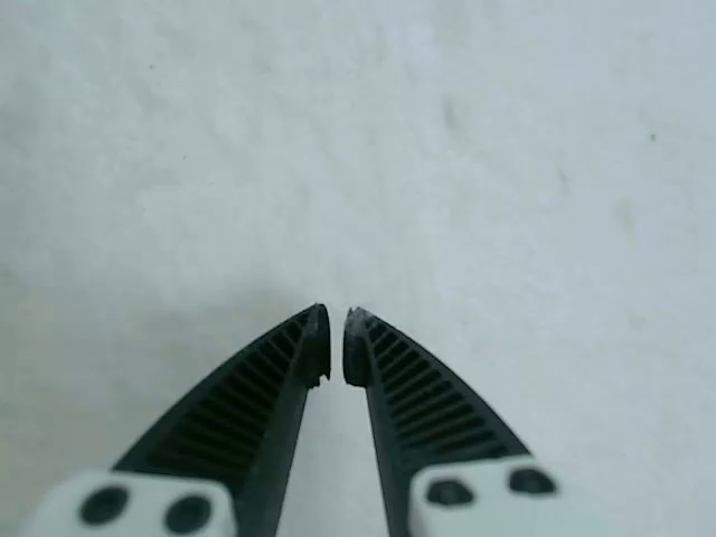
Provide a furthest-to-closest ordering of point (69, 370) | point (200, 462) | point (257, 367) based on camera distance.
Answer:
point (69, 370)
point (257, 367)
point (200, 462)

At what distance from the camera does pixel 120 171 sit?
0.160 metres

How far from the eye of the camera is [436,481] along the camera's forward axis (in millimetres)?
78

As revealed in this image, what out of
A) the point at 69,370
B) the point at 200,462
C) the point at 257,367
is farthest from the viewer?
the point at 69,370

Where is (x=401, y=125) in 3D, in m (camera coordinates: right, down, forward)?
(0.011, -0.052, 0.184)

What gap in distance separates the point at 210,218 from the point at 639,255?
0.160 metres

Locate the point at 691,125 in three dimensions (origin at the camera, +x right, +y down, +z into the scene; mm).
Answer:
(135, -60, 212)

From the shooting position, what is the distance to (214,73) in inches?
6.76

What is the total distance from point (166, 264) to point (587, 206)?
0.154 meters

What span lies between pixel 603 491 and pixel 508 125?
0.453 feet

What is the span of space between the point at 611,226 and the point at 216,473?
0.564 feet

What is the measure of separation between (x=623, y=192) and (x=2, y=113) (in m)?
0.219

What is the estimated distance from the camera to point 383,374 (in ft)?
0.357

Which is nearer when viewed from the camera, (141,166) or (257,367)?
(257,367)

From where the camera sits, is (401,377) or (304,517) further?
(304,517)

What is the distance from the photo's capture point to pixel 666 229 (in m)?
0.201

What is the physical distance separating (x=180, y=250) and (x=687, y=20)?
9.13 inches

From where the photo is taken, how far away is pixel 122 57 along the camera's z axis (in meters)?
0.166

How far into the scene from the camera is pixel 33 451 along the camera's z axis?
14.4cm

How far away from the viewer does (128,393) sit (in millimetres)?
152

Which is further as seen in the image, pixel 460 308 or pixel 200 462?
pixel 460 308

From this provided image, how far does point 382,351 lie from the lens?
12.0 centimetres

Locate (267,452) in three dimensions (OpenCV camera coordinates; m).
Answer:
(-0.018, 0.033, 0.091)
